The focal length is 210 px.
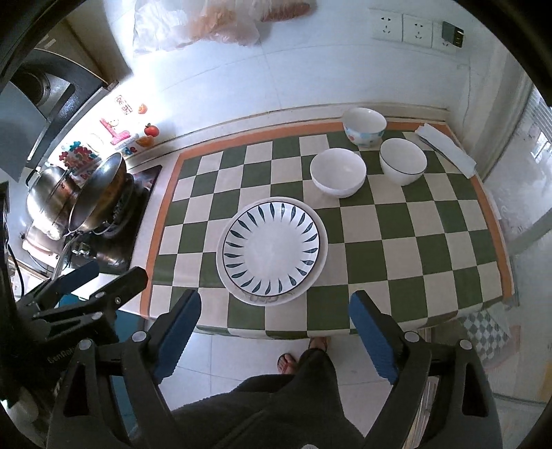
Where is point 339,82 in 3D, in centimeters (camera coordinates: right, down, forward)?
(16.8, -39.3, 43.7)

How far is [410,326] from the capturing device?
29.3 cm

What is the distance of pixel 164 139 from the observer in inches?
24.43

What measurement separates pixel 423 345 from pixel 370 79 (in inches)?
23.55

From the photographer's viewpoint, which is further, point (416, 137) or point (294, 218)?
point (416, 137)

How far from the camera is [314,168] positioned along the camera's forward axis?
1.347 feet

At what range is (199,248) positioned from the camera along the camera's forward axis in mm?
455

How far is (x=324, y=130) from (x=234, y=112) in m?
0.26

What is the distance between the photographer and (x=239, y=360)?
1.01 meters

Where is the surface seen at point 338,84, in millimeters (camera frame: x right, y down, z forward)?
(166, -390, 444)

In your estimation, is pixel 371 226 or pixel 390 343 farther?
pixel 371 226

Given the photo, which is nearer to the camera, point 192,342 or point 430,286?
point 430,286

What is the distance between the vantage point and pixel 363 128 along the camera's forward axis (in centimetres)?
44.2

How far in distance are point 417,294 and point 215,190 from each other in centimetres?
50.3

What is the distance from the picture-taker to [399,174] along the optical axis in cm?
36.0

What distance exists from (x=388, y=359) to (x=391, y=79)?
0.62 m

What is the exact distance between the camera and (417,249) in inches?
13.40

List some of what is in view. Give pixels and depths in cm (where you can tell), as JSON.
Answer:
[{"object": "dark-rimmed bowl", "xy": [403, 161], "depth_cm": 40.2}, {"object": "steel pot", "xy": [48, 200]}, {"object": "patterned bowl", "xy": [365, 126], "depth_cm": 44.1}, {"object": "plain white bowl", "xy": [338, 171], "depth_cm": 43.6}, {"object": "larger white plate", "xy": [266, 299], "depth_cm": 33.7}]
